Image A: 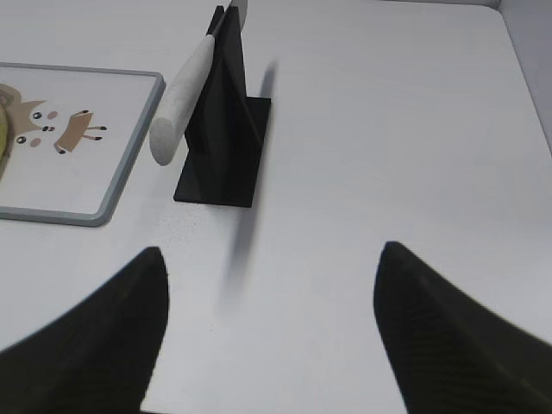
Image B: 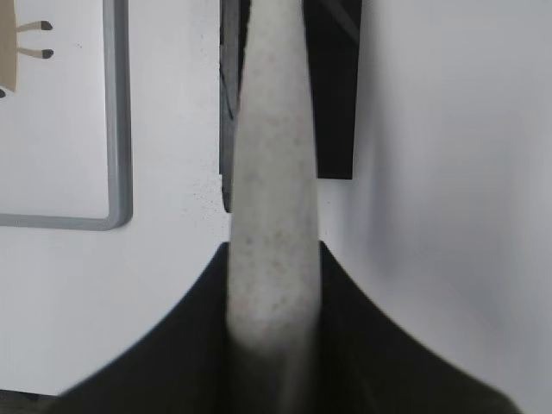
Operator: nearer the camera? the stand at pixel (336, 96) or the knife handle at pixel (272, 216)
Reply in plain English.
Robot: Of the knife handle at pixel (272, 216) and the stand at pixel (336, 96), the one nearer the lens is the knife handle.
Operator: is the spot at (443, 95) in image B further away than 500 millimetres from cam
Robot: No
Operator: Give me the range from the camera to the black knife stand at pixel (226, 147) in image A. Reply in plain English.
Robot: The black knife stand at pixel (226, 147) in image A is at a depth of 408 millimetres.
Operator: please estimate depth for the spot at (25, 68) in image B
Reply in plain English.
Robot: The camera is separated from the spot at (25, 68) in image B by 246 millimetres.
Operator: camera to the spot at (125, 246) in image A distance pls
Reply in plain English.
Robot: The distance between the lens and the spot at (125, 246) in image A is 389 millimetres.
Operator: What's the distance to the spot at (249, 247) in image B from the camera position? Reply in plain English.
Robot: Along the camera's viewing axis, the spot at (249, 247) in image B is 86 millimetres out.
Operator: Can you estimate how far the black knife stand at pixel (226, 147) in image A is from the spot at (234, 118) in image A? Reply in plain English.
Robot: The 3D distance between the spot at (234, 118) in image A and the black knife stand at pixel (226, 147) in image A comes to 34 millimetres.
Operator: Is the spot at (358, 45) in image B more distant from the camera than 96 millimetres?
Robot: Yes
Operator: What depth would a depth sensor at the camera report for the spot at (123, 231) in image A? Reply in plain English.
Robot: The distance from the camera to the spot at (123, 231) in image A comes out to 397 millimetres.
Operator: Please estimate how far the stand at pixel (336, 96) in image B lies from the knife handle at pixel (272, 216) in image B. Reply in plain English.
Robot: In the real scene, the stand at pixel (336, 96) in image B and the knife handle at pixel (272, 216) in image B are separated by 164 millimetres, point to point.
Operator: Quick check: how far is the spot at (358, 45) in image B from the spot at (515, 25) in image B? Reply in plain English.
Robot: From the spot at (358, 45) in image B to the spot at (515, 25) in image B it is 82 millimetres.
